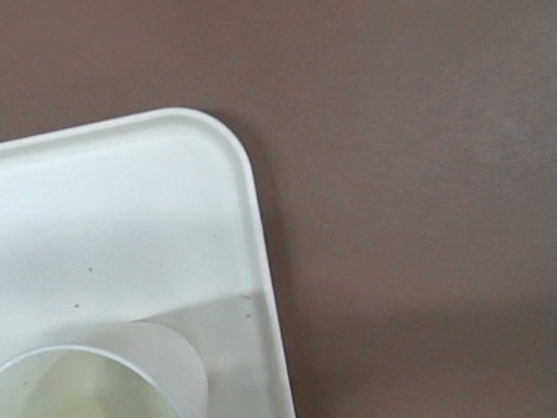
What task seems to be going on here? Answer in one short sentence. The gripper may be about to handle the things on the tray, but no action is visible yet.
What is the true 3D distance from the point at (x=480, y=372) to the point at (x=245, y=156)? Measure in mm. 134
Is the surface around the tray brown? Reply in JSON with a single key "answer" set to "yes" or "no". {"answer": "yes"}
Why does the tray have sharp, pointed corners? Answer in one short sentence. The tray corner in view is actually rounded, not sharp or pointed.
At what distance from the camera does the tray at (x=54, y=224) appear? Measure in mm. 254
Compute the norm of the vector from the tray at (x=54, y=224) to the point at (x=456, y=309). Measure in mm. 180
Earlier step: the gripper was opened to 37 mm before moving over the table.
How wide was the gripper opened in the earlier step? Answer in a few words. 37 mm
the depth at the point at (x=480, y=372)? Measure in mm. 248
